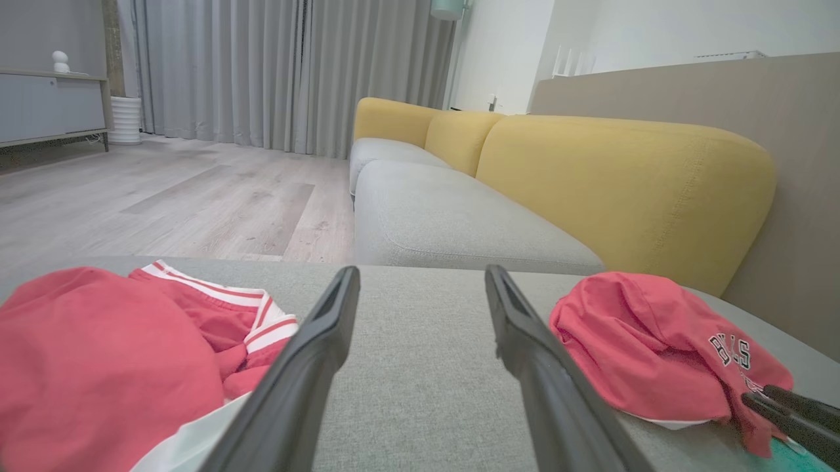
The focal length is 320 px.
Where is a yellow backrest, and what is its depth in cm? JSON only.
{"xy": [654, 189], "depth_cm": 71.8}
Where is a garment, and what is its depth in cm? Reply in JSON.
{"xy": [669, 361], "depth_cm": 25.8}
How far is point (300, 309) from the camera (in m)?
0.307
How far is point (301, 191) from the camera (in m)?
2.013
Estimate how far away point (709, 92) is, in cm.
89.8
